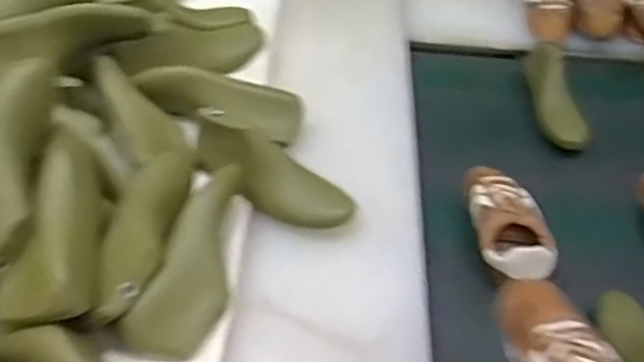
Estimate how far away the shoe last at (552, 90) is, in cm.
115.0
